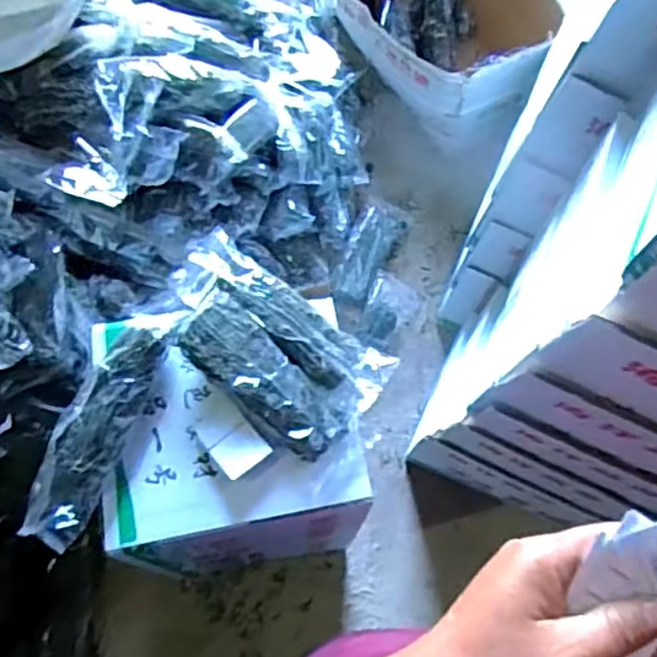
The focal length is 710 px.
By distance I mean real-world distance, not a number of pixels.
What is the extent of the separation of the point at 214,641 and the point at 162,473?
0.555 m

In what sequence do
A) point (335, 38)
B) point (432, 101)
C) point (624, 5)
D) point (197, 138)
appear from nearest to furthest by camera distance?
point (624, 5), point (197, 138), point (432, 101), point (335, 38)

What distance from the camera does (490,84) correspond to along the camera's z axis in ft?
4.534

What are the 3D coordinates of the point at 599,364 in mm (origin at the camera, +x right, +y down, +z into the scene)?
(232, 31, 589)

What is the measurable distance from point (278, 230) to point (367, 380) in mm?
654

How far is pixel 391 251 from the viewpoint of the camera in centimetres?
148.2

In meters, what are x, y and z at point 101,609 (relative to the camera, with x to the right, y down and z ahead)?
(-0.379, 0.472, 1.248)

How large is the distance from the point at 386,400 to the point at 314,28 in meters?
0.899

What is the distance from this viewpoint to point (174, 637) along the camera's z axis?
125.0 centimetres

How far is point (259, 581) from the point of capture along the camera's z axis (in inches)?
51.17

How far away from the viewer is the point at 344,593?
1.302 metres

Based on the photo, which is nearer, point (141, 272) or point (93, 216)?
point (93, 216)

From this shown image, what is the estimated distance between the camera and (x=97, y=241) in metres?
1.117

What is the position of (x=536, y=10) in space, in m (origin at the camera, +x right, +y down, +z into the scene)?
(0.479, -0.736, 1.577)

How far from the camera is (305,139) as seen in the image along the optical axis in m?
1.421

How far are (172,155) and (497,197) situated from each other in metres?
0.520

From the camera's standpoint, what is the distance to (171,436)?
842 mm

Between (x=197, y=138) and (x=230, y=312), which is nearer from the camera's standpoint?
(x=230, y=312)

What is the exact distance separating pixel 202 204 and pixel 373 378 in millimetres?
588

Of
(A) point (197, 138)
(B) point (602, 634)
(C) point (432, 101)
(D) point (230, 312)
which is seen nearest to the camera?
(B) point (602, 634)

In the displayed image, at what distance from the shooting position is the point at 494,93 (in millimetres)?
1397

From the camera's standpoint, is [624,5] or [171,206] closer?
[624,5]

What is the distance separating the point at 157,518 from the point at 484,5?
1.417 m
